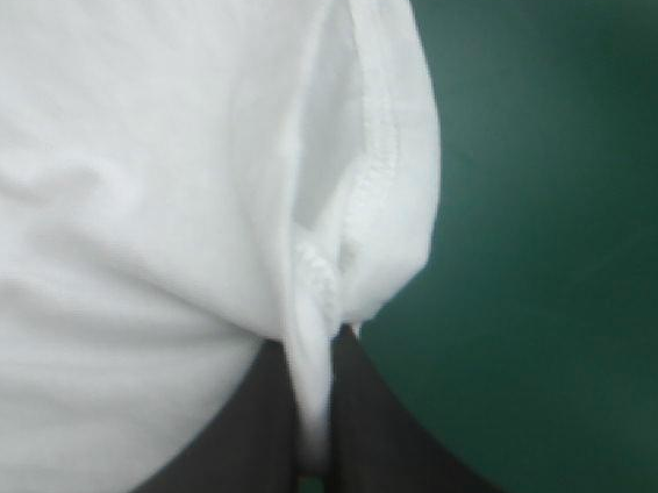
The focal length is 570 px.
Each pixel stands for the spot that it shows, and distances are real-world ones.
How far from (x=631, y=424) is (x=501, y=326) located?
57 mm

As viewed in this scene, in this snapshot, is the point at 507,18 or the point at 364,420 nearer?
the point at 364,420

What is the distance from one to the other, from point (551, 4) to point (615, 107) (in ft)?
0.137

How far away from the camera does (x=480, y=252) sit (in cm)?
19.7

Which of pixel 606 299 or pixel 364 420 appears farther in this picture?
pixel 606 299

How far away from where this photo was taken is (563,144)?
19.9cm

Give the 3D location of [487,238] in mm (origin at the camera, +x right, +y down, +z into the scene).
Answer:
(54, -3, 197)

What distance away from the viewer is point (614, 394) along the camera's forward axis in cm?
20.6

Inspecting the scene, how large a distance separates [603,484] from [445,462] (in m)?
0.165

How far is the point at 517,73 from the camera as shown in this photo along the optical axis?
19.5 centimetres

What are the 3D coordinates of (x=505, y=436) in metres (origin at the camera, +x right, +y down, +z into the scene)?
(0.059, 0.064, 0.202)

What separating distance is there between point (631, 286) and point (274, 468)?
17.4 cm

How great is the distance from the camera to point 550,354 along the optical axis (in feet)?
0.664

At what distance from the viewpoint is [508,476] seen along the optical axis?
20.2cm

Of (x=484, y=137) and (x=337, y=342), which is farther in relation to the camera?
(x=484, y=137)

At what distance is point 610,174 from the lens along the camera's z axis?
0.201 m

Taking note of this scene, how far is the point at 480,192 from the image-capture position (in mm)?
196

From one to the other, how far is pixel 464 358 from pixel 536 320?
0.028 meters

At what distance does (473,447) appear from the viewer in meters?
0.201

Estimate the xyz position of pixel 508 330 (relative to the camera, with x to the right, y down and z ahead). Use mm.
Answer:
(61, 28, 200)

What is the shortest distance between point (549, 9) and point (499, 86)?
32mm
